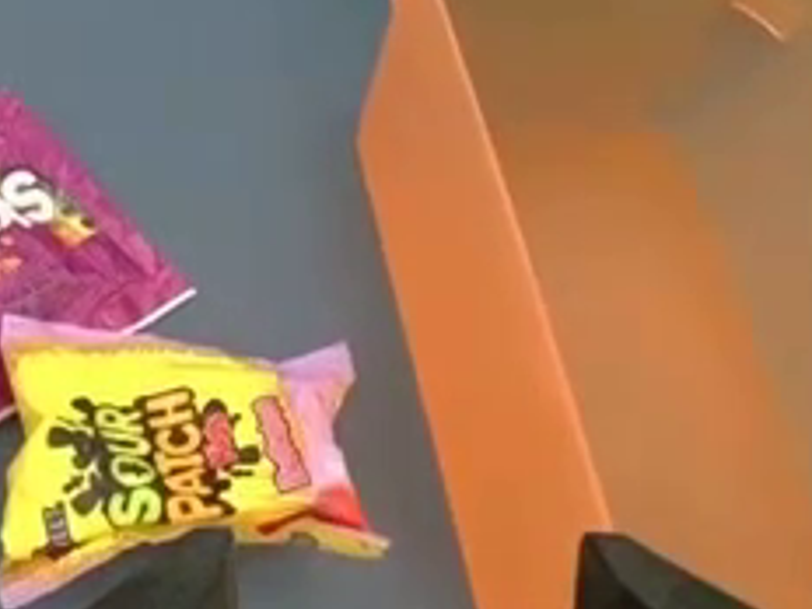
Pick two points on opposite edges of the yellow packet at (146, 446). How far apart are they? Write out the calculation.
True span ≈ 6.6 cm
Endpoints: (12, 466), (334, 420)
Span in pixels = √((334 − 12)² + (466 − 420)²) = 325 px
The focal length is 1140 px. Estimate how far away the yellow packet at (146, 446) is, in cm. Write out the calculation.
Distance from the camera = focal length × true span ÷ span in pixels = 1140 × 6.6 ÷ 325 = 23.2 cm
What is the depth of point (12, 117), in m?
0.281
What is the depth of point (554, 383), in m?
0.211
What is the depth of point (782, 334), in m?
0.314
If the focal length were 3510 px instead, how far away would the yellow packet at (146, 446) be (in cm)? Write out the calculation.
Distance from the camera = focal length × true span ÷ span in pixels = 3510 × 6.6 ÷ 325 = 71.3 cm
